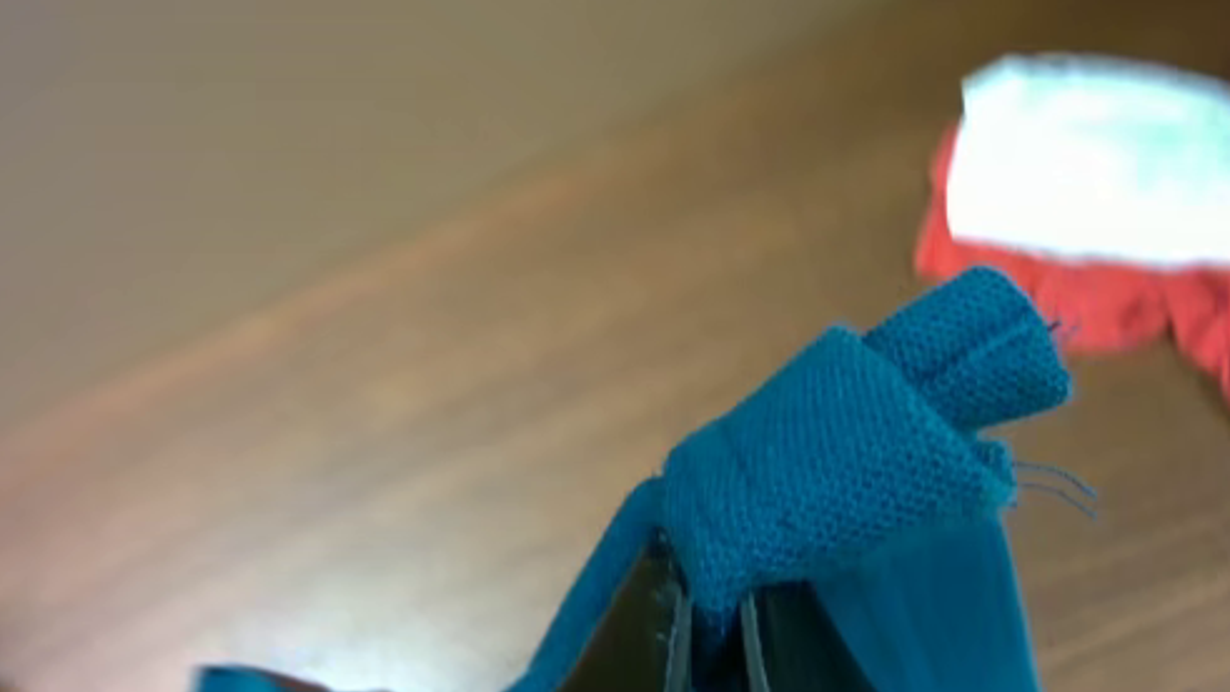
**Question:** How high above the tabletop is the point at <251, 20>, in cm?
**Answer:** 24.9 cm

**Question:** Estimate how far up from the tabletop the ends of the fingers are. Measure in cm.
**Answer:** 43.1 cm

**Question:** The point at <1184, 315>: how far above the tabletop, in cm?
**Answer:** 1.6 cm

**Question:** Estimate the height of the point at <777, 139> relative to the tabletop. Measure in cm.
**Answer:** 0.0 cm

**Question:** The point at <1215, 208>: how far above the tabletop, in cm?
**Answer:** 3.5 cm

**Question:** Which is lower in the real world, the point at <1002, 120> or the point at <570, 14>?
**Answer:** The point at <1002, 120>

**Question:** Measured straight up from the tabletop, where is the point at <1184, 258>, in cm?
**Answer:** 2.2 cm

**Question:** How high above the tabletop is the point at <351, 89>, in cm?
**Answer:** 16.8 cm

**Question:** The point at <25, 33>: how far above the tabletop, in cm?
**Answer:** 30.5 cm

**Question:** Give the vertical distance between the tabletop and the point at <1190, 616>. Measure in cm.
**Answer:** 0.0 cm

